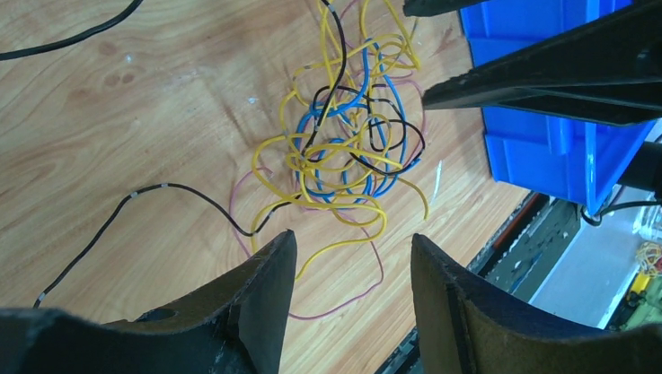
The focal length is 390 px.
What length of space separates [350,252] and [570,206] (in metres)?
0.365

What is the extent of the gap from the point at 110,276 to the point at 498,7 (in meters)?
0.248

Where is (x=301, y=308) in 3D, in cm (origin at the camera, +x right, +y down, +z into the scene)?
(-1.8, 7.5, 23.7)

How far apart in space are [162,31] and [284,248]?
9.7 centimetres

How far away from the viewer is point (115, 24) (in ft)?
0.469

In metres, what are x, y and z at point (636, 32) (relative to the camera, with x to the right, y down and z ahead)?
(0.073, -0.037, 0.088)

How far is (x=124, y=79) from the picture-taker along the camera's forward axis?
0.149 metres

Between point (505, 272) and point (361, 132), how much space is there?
0.941ft

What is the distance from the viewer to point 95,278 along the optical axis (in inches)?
6.35

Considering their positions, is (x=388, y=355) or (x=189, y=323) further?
(x=388, y=355)

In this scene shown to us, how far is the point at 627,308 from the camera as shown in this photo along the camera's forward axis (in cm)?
340.5

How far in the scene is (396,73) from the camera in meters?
0.233

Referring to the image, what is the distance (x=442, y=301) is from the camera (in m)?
0.093

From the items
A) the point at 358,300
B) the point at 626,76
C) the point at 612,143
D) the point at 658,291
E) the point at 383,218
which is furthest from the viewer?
the point at 658,291

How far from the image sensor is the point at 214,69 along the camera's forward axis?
0.551 ft

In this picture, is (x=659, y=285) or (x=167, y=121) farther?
(x=659, y=285)

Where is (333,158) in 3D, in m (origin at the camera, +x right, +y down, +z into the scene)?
(0.002, -0.016, 0.220)

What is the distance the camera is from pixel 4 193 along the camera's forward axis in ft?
0.449

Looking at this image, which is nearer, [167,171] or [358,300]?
[167,171]

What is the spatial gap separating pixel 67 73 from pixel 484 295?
150 millimetres

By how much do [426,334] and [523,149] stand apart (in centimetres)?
22.0

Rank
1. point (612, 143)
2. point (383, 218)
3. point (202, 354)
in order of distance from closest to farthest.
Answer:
point (202, 354) < point (383, 218) < point (612, 143)

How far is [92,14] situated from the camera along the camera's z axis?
5.45 inches
